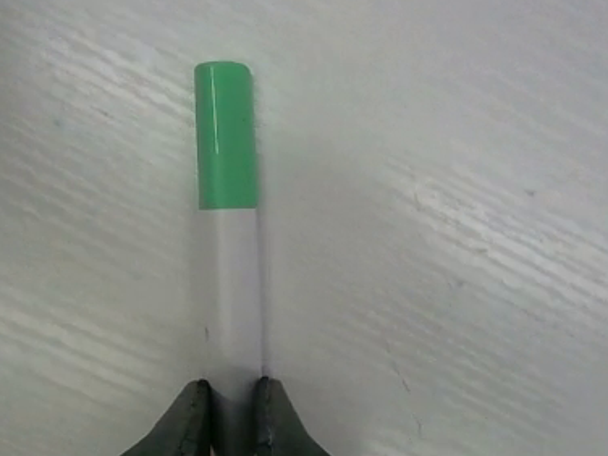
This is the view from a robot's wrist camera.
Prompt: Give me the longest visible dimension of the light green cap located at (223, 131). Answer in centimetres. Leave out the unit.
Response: 3.0

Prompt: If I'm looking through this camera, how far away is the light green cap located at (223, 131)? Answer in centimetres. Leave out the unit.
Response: 13.6

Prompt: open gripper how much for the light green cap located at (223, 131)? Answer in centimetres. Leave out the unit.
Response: 1.2

